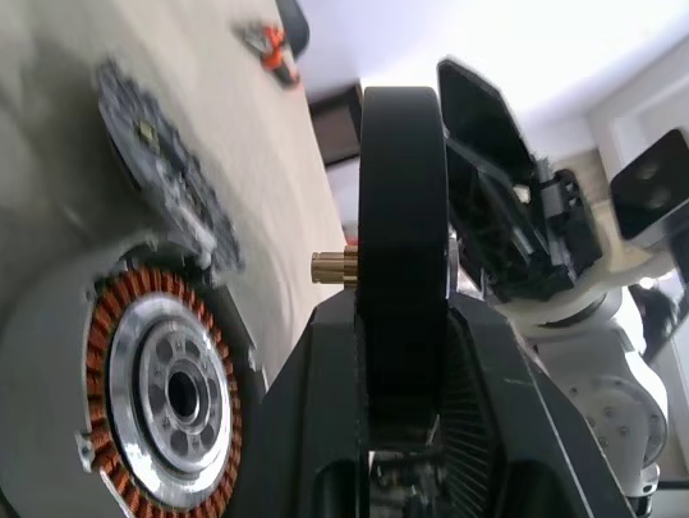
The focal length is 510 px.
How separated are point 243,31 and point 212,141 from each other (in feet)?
0.596

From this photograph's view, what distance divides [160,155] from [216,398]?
3.60 inches

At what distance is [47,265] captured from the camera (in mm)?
140

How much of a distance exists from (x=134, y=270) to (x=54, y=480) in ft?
0.192

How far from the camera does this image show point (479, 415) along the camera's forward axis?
0.209 ft

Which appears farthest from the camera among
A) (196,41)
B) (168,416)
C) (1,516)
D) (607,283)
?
(196,41)

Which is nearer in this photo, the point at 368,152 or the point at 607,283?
the point at 368,152

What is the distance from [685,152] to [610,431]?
0.145 meters

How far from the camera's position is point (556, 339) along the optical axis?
25.9 centimetres

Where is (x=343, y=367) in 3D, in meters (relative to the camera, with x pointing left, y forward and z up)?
(0.000, 0.069, -0.015)

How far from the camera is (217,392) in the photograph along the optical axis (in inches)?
6.61

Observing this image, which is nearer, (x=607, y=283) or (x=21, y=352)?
(x=21, y=352)

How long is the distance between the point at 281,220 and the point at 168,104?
0.155 m

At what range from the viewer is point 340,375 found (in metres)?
0.067

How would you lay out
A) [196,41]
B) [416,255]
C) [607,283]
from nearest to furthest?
[416,255]
[607,283]
[196,41]

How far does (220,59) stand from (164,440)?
28.5cm

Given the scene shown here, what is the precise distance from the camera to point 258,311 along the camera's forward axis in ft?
0.964

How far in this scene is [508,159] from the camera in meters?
0.223

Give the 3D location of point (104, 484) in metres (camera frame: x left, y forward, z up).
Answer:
(0.050, 0.103, -0.047)

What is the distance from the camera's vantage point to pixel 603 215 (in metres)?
0.223

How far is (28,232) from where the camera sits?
0.448 ft

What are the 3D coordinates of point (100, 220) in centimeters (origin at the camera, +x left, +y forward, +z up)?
(8.2, 16.8, 1.3)

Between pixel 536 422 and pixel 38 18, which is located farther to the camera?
pixel 38 18
